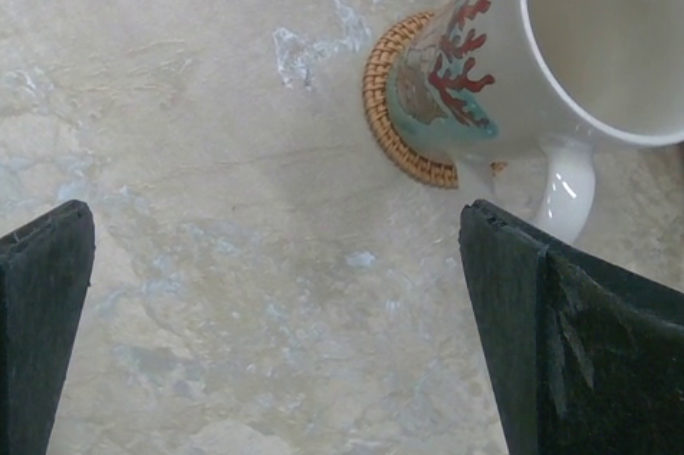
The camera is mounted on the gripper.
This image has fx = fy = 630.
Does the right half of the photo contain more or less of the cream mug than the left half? more
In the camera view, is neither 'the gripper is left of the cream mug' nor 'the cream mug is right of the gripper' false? yes
